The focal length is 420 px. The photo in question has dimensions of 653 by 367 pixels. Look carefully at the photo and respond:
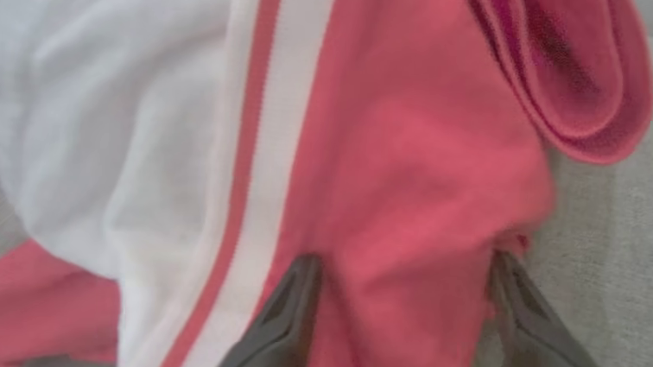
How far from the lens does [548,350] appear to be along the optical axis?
0.223 ft

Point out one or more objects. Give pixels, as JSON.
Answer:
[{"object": "garment", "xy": [384, 117]}]

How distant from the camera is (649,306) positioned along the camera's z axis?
11.7 cm

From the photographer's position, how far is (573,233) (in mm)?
142

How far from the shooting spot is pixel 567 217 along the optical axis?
14.8 centimetres

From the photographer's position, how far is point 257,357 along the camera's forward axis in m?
0.075

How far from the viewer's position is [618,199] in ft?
0.488

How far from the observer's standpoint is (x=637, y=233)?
13.6 centimetres

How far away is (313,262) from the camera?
0.098 meters
